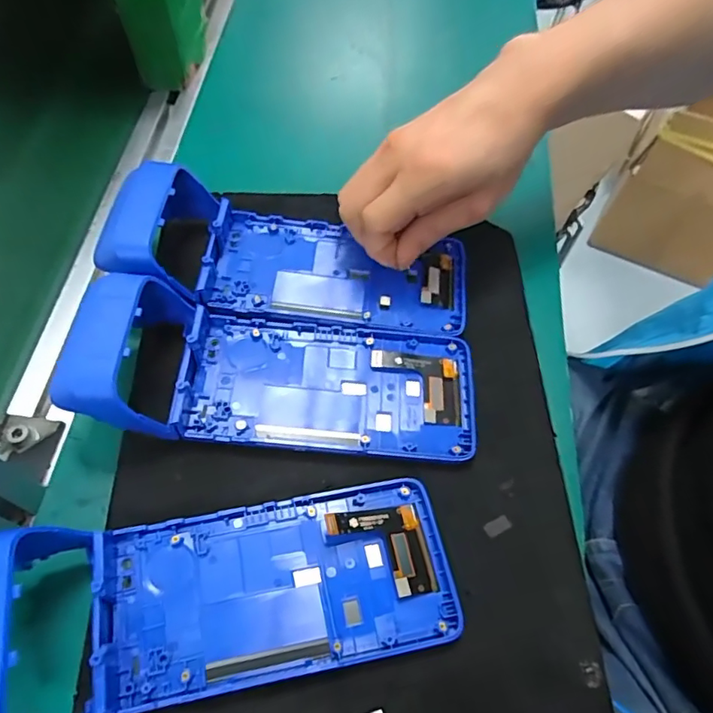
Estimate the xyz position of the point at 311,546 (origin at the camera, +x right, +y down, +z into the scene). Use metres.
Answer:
(-0.024, 0.098, 0.260)

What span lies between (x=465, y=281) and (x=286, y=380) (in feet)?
0.454

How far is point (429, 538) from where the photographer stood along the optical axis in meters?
0.269

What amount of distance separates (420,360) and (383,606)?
141mm

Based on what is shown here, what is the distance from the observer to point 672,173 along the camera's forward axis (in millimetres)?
1254

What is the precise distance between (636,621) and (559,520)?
0.526ft

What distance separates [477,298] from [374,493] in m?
0.152

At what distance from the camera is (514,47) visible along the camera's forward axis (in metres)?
0.335

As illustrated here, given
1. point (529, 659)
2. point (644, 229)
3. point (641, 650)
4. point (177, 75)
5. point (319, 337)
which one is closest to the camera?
point (529, 659)

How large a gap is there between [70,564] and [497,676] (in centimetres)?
21.8

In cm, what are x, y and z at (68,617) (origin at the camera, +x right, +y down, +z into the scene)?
(-14.5, 13.2, 24.6)

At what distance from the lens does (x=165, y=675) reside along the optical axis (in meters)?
0.221

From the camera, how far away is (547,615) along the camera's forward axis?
0.843 ft

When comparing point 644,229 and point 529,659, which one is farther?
point 644,229

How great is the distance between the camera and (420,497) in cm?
27.8

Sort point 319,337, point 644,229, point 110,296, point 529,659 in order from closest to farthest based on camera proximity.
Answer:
point 529,659 < point 110,296 < point 319,337 < point 644,229

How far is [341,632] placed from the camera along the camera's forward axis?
0.783ft

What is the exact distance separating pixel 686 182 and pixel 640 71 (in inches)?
42.86

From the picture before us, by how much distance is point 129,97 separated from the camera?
1.544ft

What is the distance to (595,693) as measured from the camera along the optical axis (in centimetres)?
24.2

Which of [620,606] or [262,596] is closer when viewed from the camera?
[262,596]

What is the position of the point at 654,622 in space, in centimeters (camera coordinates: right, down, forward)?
(22.3, 20.3, 39.8)
